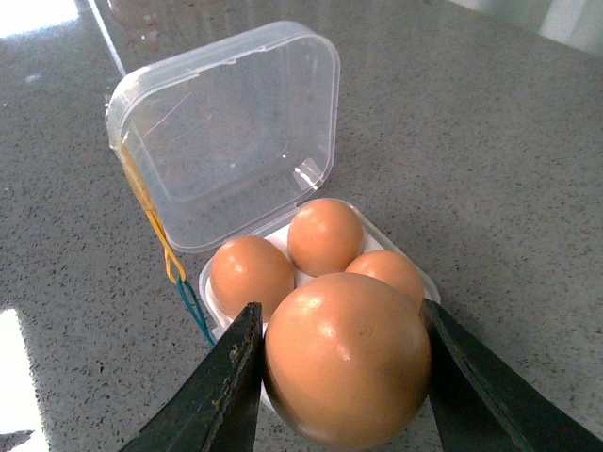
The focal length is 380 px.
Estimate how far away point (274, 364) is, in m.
0.084
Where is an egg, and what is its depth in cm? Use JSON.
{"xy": [349, 357], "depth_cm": 7.6}
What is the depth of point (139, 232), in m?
0.262
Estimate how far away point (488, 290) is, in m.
0.220
